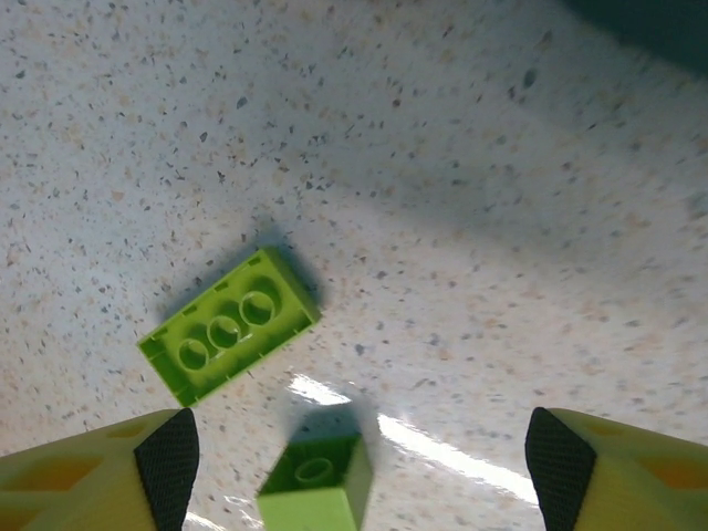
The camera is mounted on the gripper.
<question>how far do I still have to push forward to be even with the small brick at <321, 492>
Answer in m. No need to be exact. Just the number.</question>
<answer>0.02</answer>
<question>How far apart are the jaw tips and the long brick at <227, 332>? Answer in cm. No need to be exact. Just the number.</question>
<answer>8</answer>
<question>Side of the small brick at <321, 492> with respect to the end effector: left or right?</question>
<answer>left</answer>
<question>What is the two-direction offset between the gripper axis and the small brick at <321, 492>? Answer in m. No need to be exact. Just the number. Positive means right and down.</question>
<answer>[-0.01, 0.05]</answer>
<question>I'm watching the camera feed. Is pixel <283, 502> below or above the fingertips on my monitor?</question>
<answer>below</answer>
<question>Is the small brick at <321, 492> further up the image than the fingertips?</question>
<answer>no</answer>
